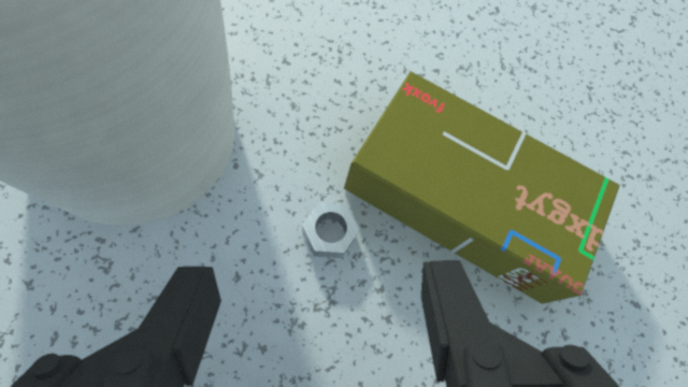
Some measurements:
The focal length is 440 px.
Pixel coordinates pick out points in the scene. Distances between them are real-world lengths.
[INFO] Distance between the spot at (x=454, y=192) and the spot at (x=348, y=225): 34 millimetres
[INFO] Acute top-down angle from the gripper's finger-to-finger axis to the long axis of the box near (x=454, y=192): 31 degrees
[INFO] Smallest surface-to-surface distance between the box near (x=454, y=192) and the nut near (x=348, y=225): 7 millimetres
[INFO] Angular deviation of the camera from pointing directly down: 21 degrees
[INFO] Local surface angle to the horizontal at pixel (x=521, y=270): 90 degrees
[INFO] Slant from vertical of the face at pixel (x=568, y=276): 89 degrees
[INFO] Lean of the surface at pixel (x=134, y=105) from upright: 2 degrees
